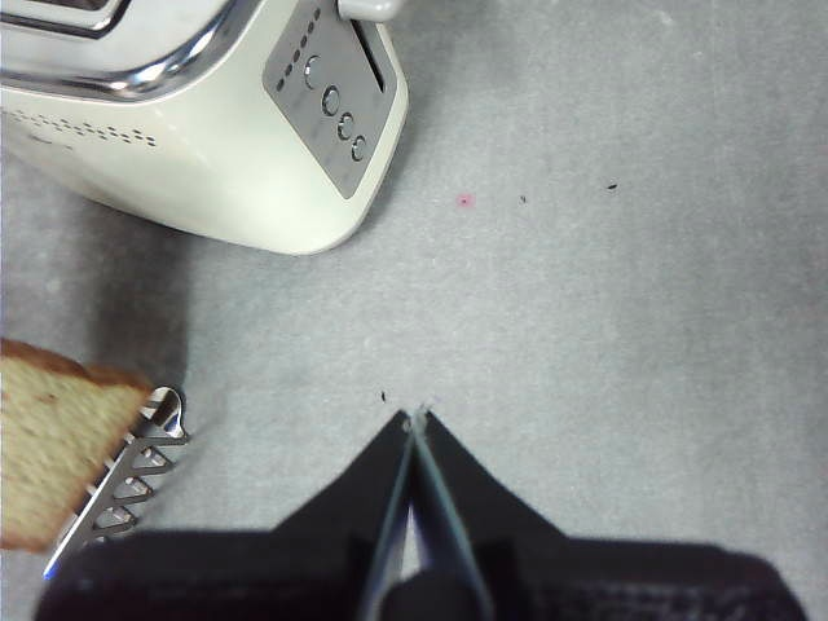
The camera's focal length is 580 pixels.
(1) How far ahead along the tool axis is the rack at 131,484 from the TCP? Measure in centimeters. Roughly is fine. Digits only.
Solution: 18
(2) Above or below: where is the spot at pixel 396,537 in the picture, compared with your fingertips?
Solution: below
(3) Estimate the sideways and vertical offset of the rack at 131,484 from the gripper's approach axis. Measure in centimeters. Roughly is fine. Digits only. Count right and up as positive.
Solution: (-18, -16)
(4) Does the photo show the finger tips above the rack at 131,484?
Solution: yes
